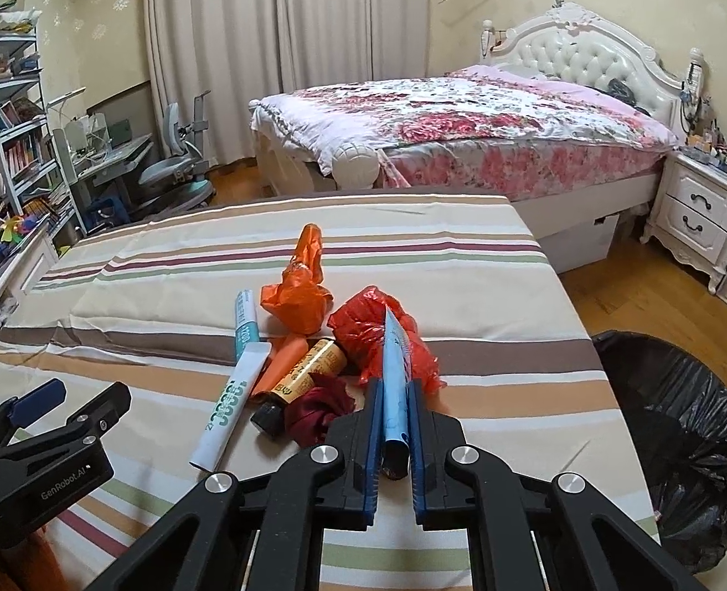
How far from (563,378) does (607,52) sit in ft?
7.890

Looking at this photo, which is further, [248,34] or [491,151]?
[248,34]

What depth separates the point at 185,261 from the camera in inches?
14.17

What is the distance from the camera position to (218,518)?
2.18 inches

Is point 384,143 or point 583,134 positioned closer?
point 384,143

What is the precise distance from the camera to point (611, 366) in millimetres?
311

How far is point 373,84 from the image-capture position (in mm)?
1670

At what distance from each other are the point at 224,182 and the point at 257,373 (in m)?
2.785

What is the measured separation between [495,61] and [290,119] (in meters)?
2.308

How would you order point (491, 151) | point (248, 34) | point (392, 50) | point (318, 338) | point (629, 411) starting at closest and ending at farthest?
point (318, 338)
point (629, 411)
point (491, 151)
point (248, 34)
point (392, 50)

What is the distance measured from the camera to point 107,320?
292 millimetres

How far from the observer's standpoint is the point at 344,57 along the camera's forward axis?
96.93 inches

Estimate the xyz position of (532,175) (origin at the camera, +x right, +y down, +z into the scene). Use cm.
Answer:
(47.9, -35.1, 85.6)

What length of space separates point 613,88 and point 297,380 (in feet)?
7.679

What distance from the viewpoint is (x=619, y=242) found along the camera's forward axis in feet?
4.548

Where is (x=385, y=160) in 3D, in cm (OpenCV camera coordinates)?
(4.0, -27.3, 65.6)

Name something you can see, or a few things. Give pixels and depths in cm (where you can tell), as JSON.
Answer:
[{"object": "striped bed", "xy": [450, 274], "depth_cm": 28.6}, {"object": "light blue tube", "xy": [393, 374], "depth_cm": 12.0}, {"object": "black trash bag", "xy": [694, 446]}, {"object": "striped sheet", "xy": [174, 279], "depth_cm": 33.3}]

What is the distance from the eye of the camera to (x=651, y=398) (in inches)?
10.74
